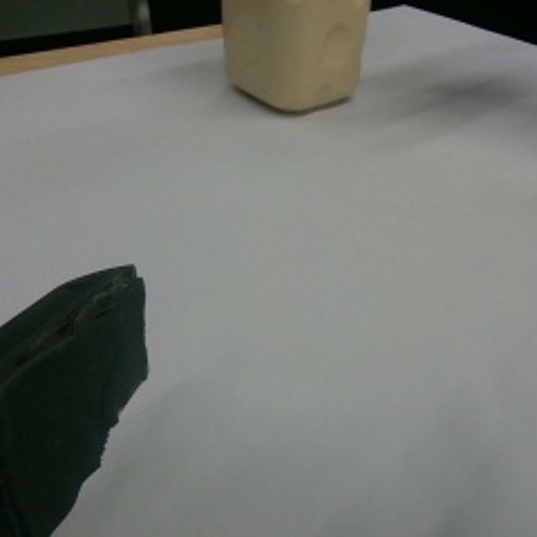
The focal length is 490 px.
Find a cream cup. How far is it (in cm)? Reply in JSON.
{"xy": [296, 50], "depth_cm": 31.7}
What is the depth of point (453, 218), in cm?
27.1
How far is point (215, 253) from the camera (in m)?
0.227
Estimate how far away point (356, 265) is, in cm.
23.2
